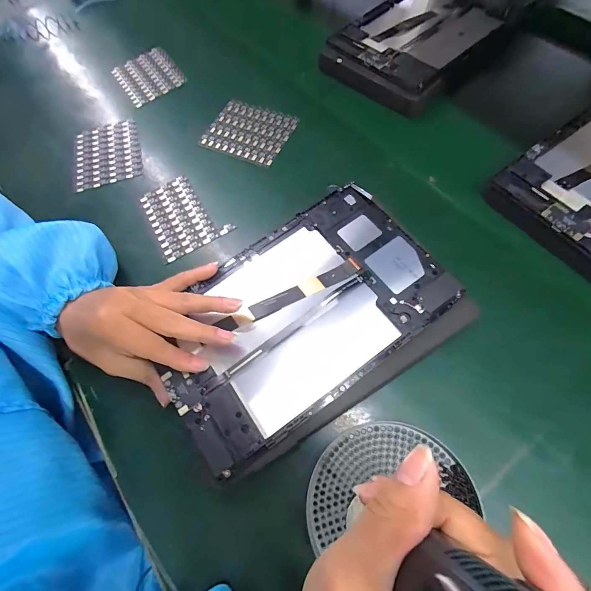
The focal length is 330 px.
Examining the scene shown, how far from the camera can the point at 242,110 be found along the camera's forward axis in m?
0.412

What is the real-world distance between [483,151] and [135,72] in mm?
465

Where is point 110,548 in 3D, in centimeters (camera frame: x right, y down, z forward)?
(-16.8, 23.1, 30.4)

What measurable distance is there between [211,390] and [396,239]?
199 mm

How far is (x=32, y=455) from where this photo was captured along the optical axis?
0.217 meters

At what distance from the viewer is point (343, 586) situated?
12.0 cm

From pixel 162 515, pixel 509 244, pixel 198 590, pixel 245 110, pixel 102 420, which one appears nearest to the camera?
pixel 198 590

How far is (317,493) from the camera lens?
0.800ft

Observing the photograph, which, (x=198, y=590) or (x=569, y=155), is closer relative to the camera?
(x=198, y=590)

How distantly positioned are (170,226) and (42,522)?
0.263 metres

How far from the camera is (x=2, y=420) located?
0.690ft

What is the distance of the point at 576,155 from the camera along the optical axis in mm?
321

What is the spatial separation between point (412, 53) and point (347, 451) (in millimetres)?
441

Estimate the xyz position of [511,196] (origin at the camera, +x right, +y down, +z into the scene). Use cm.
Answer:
(20.2, -9.2, 31.1)

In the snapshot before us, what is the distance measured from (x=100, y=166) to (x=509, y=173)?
1.479ft

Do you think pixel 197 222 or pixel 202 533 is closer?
pixel 202 533

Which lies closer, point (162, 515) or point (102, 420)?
point (162, 515)

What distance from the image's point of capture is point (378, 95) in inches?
15.79

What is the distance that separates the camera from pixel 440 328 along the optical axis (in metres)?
0.265

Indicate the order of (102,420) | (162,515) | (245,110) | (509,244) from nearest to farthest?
(162,515), (102,420), (509,244), (245,110)

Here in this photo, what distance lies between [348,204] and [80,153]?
0.345m

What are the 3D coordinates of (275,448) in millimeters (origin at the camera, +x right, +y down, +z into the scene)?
(-15, 112, 245)

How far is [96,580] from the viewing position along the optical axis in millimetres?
315
